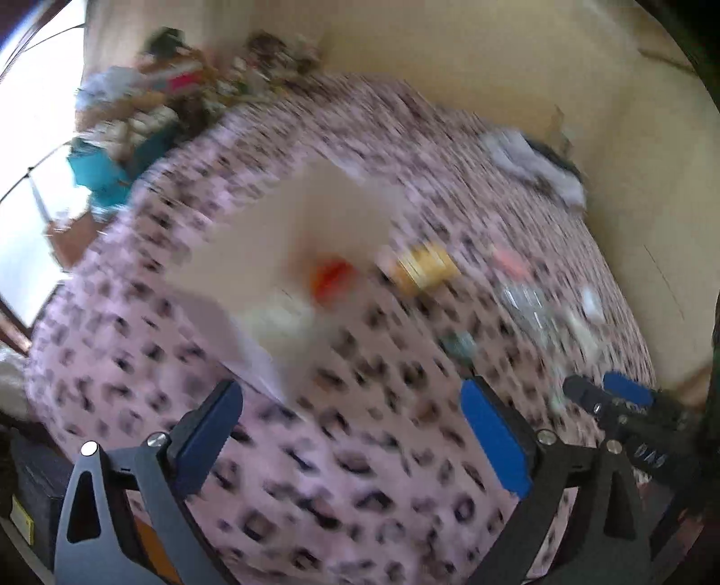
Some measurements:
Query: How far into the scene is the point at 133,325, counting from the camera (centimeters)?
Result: Roughly 27.5 centimeters.
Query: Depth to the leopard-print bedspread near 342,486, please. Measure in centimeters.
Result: Roughly 23.1 centimeters.
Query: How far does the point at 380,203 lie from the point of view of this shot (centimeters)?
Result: Roughly 26.2 centimeters.
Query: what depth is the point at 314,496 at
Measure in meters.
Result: Roughly 0.220 meters.
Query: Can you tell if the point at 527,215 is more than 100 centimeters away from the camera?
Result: No.
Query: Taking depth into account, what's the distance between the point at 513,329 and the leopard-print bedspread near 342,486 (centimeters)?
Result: Roughly 34.3 centimeters.
